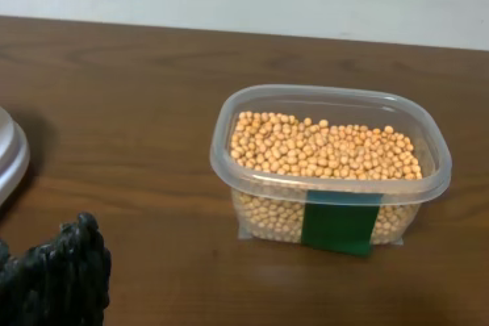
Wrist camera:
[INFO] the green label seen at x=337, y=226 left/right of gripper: Right
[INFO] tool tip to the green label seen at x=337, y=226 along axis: 150 millimeters
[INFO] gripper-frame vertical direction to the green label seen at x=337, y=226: Down
